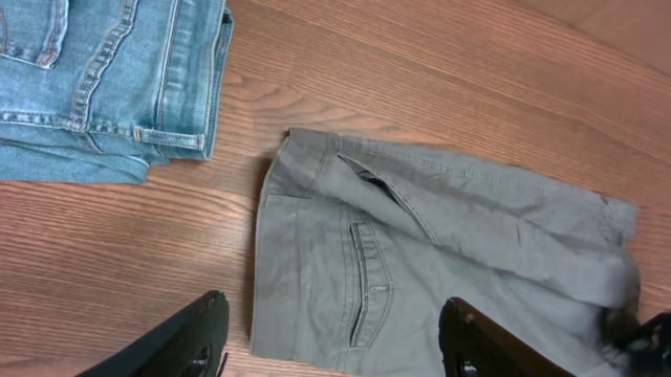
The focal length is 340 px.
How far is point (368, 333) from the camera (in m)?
0.343
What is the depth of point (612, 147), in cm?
53.0
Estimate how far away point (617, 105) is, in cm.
54.9
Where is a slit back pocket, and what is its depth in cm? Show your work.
Pixel: (375, 287)
Edges: (371, 224), (371, 345)
Size in the image = 345 - 224 = 121 px
Physical size ≈ 12.2 cm
Depth = focal length · physical size / size in the image = 340 · 12.2 / 121 = 34.3 cm
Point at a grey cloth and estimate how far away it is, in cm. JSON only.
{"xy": [402, 226], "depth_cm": 37.1}
